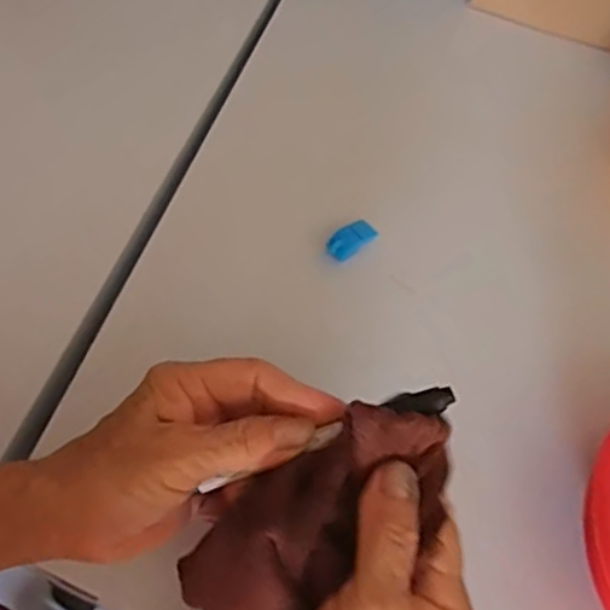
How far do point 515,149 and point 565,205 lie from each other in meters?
0.052

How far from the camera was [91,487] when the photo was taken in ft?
0.925

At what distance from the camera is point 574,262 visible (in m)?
0.512

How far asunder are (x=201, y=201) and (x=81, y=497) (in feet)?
0.769

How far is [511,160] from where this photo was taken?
1.729 feet

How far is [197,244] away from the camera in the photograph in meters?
0.453

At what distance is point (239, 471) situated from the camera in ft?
1.010

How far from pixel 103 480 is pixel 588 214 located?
0.384 metres

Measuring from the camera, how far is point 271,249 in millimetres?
472

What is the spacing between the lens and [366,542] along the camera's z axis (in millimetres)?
280

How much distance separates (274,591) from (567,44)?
479 millimetres

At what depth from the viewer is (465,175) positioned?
20.31 inches

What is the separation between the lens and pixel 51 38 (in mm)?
531

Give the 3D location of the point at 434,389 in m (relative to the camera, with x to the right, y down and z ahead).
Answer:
(0.050, 0.033, 0.314)

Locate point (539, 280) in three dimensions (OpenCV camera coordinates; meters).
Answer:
(0.148, -0.019, 0.503)

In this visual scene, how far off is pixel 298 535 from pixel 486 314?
24.6 cm

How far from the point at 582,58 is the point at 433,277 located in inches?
9.05

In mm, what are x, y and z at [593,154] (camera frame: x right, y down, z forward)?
(197, -109, 538)
